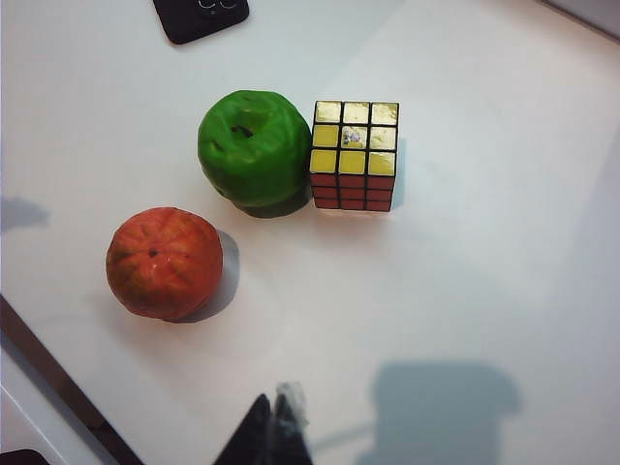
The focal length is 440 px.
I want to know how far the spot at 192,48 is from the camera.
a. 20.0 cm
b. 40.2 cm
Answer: b. 40.2 cm
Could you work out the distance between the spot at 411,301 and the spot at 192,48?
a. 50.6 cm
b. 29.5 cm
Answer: b. 29.5 cm
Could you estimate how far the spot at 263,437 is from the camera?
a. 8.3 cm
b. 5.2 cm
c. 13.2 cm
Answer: a. 8.3 cm
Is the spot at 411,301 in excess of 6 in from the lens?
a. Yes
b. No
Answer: a. Yes
